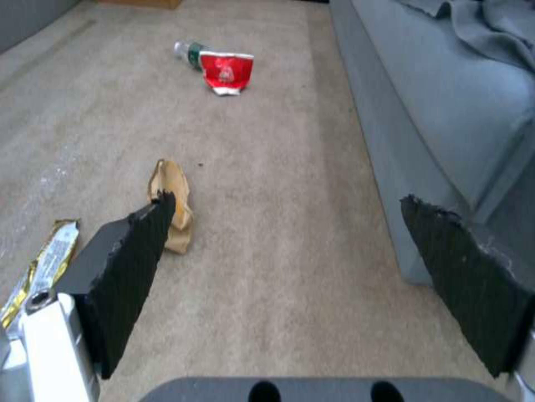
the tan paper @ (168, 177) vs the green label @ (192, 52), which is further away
the green label
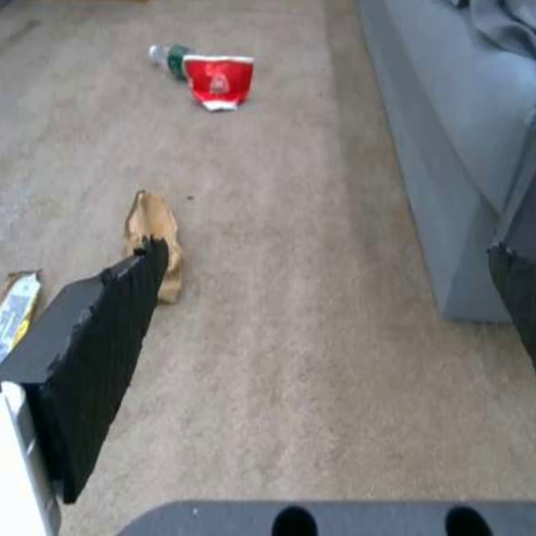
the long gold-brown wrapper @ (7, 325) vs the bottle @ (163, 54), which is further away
the bottle
